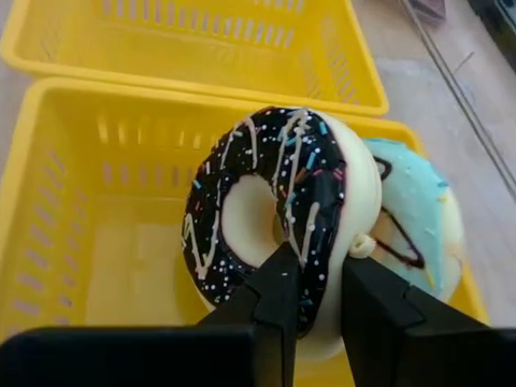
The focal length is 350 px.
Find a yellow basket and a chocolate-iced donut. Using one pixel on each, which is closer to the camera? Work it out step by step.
Yellow basket: pixel (272, 52), depth ≈ 23.6 cm
Chocolate-iced donut: pixel (286, 170), depth ≈ 10.1 cm
Compare the depths: 10.1 < 23.6
Closer: chocolate-iced donut
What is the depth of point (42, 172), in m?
0.110
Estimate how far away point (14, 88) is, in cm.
16.7
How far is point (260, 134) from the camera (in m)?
0.111
